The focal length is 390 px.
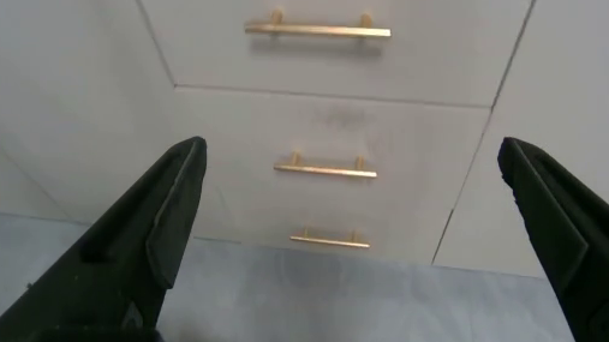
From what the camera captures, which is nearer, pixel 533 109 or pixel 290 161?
pixel 533 109

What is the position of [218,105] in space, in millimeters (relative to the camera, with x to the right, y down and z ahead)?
(-114, -88, 528)

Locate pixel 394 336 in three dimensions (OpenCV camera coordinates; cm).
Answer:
(18.6, 34.0, 81.2)

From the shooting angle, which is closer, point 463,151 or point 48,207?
point 463,151

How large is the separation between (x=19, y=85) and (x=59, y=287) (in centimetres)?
61.8

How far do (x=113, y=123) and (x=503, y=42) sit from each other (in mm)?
534

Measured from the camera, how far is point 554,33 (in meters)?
0.369

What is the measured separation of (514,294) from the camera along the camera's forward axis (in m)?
0.833

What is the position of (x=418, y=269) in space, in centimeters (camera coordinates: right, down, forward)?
(25.8, 22.1, 88.1)

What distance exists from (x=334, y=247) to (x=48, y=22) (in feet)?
2.126

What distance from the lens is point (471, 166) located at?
55.1cm

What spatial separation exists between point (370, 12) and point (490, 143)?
0.252m

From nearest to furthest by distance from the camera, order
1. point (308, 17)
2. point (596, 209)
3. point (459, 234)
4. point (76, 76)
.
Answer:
point (596, 209)
point (308, 17)
point (76, 76)
point (459, 234)

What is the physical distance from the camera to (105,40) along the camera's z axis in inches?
18.45

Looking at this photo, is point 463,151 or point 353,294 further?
point 353,294

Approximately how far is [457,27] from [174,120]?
392 mm

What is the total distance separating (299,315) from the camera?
33.47 inches

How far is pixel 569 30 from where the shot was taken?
0.364m

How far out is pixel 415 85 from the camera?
45.0cm

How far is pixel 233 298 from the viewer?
877mm

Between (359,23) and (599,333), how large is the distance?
0.365 meters

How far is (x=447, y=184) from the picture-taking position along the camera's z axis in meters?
0.594

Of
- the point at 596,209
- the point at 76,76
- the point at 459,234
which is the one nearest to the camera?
the point at 596,209
